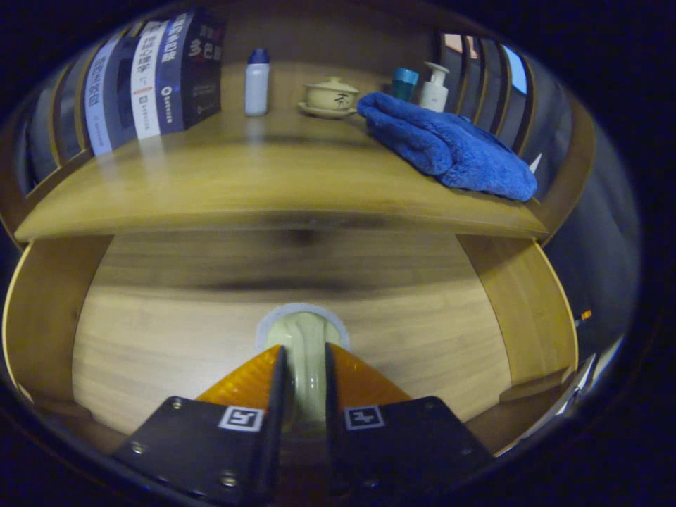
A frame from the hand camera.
Q1. Is it pixel (428, 352) or the table located at (276, 190) that's closer to the camera?
A1. The table located at (276, 190)

Q2. How far does the table located at (276, 190) sit from the rumpled blue towel located at (448, 144)?
A2. About 5.2 inches

Q3. What's the as-the-crow-flies distance from pixel (143, 212) to pixel (192, 227)?
A3. About 1.3 inches

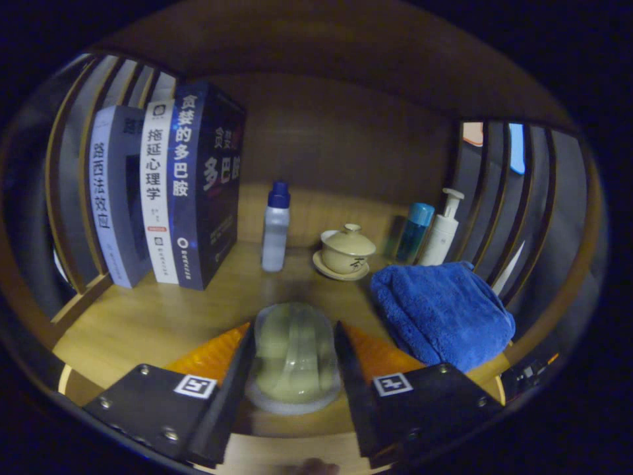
Q4. Is it the wooden countertop located at (161, 316) or the white pump bottle located at (442, 229) that's closer to the camera?
A4. The wooden countertop

Q5. How far does pixel (368, 153) sit from the dark blue cap located at (279, 199)?
A5. About 7.7 inches

Q6. What's the as-the-crow-flies distance from the wooden back wall located at (345, 144) to the lidded tea cup located at (347, 249)?
A6. About 8.0 inches

